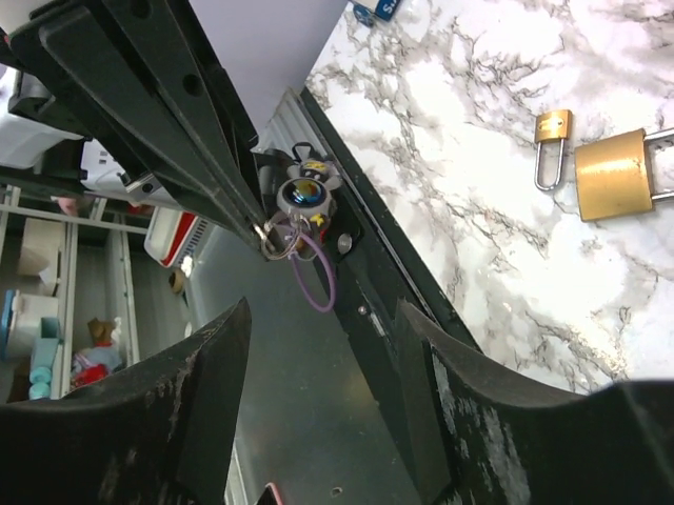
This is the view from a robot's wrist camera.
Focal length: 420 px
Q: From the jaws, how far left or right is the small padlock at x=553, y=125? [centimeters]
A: right: 20.4
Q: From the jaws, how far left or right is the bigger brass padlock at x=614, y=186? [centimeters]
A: right: 22.5
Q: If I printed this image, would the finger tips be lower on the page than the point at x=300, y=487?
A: no
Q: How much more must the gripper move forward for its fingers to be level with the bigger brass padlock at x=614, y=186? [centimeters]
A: 16.8
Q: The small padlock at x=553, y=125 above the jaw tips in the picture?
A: yes
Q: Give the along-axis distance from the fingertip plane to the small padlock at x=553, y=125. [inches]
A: 9.9
